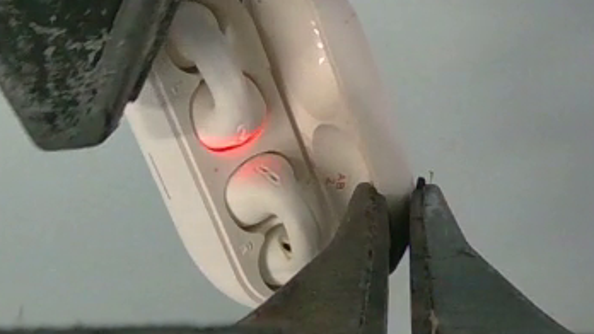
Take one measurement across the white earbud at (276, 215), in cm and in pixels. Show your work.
Actual size ~ 1.2 cm
Opposite edges: (250, 229), (307, 201)
Apparent size = sqrt((307 - 250)**2 + (229 - 201)**2) = 64 px
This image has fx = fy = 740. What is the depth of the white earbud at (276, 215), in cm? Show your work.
Distance from the camera = focal length * actual size / apparent size = 740 * 1.2 / 64 = 13.9 cm
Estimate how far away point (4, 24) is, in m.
0.095
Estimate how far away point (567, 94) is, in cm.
54.9
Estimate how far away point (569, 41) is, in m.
0.556
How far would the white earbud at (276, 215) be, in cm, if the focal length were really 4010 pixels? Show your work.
Distance from the camera = focal length * actual size / apparent size = 4010 * 1.2 / 64 = 75.2 cm
